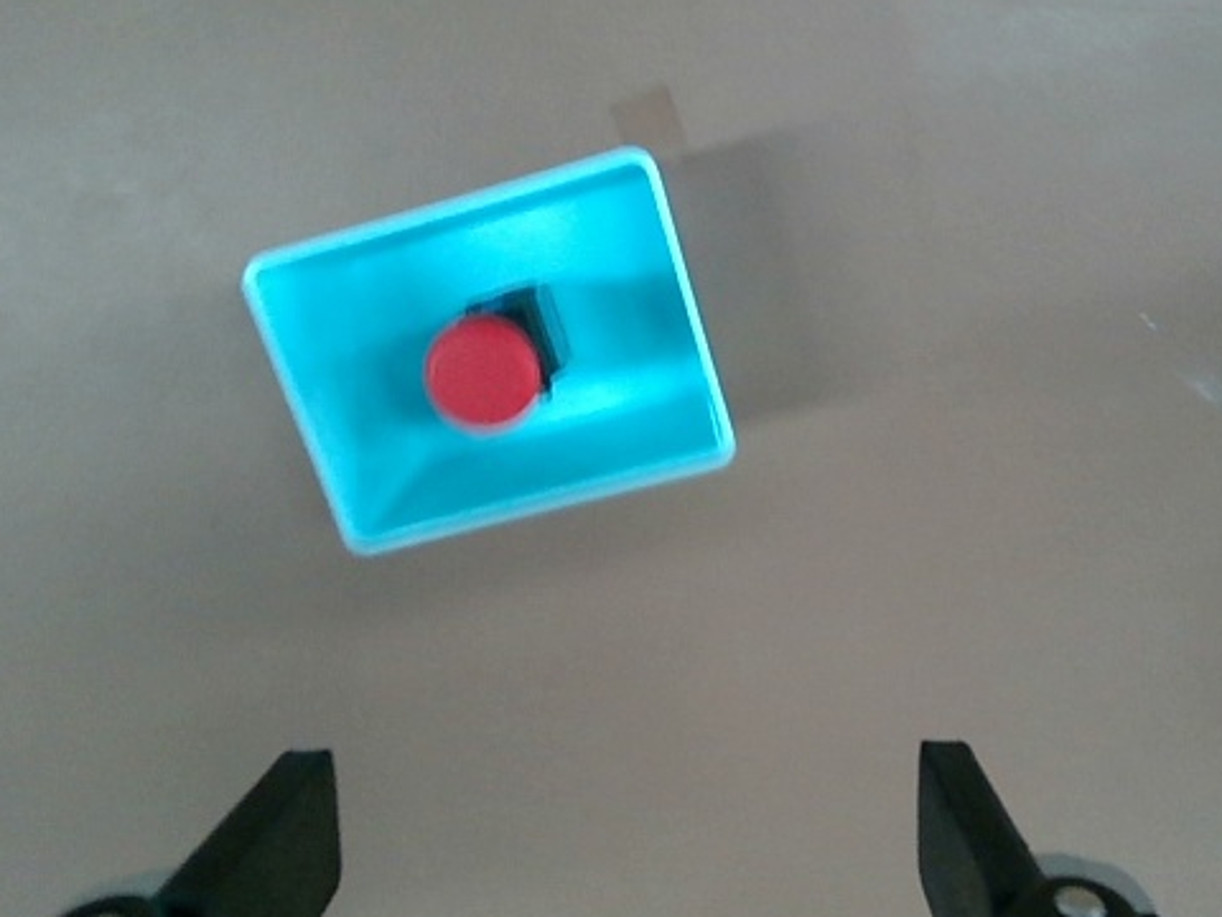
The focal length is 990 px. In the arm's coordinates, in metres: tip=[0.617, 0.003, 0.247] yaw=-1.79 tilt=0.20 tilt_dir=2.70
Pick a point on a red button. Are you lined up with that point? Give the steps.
Red button: at (479, 360)
Going straight down, the gripper lands at: (696, 379)
Error right in the picture ≈ -0.067 m
Error up in the picture ≈ 0.028 m
Picture right, in the arm's axes = (cos(yaw), sin(yaw)) = (cos(-1.79), sin(-1.79)) = (-0.217, -0.976)
Picture up, in the arm's axes = (-sin(yaw), cos(yaw)) = (0.976, -0.217)
Move = error right · picture right + error up · picture up = -0.067 · (-0.217, -0.976) + 0.028 · (0.976, -0.217) = (0.042, 0.059) m
Goal = tip + move = (0.617, 0.003) + (0.042, 0.059) = (0.659, 0.062) m
Distance to move = √(0.042² + 0.059²) = 0.072 m
Lined up (within 0.02 m)? 0.072 ≥ 0.02, so no
